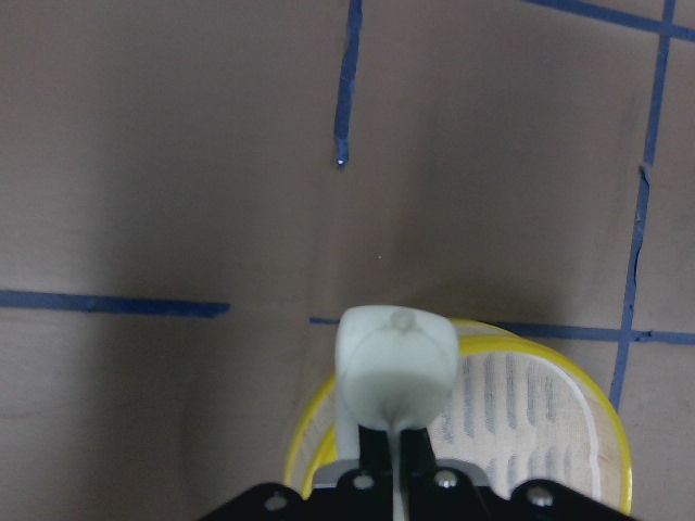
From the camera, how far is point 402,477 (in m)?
0.135

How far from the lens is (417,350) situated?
5.60 inches

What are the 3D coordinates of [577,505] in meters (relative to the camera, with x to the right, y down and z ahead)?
(0.047, 0.050, 0.104)

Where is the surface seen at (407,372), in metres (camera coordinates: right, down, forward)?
(0.016, 0.031, 0.140)

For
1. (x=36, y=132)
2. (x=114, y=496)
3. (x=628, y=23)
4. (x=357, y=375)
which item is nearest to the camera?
(x=357, y=375)

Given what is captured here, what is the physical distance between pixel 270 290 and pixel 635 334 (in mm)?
287

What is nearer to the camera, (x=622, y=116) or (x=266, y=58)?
(x=266, y=58)

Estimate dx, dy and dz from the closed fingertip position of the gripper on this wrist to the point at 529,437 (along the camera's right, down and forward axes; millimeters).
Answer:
(98, 51, 151)

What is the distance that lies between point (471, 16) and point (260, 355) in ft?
0.883

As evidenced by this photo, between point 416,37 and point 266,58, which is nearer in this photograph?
point 266,58

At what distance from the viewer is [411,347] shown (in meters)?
0.142

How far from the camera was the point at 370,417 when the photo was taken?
0.147 metres

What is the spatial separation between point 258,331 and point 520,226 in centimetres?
19.9

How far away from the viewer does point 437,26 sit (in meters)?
0.339

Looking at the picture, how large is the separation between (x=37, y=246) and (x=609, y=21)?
41.6cm

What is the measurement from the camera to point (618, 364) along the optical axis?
0.393 m

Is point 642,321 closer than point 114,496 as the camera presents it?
No

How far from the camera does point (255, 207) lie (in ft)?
1.046

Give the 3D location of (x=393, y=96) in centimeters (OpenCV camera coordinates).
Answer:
(2.9, -11.1, 33.5)

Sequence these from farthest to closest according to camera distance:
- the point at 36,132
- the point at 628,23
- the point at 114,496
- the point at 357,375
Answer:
the point at 628,23 > the point at 114,496 > the point at 36,132 > the point at 357,375

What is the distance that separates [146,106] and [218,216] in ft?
0.251

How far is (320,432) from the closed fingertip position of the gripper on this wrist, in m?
0.154

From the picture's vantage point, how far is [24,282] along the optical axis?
0.291m

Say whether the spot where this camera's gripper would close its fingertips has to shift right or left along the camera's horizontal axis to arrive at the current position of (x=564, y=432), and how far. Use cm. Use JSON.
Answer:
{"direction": "right", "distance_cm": 12.0}

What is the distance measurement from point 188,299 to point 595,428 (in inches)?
10.40

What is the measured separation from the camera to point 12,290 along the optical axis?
0.290m

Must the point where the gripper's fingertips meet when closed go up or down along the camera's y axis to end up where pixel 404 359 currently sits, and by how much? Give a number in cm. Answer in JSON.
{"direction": "up", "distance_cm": 3.0}
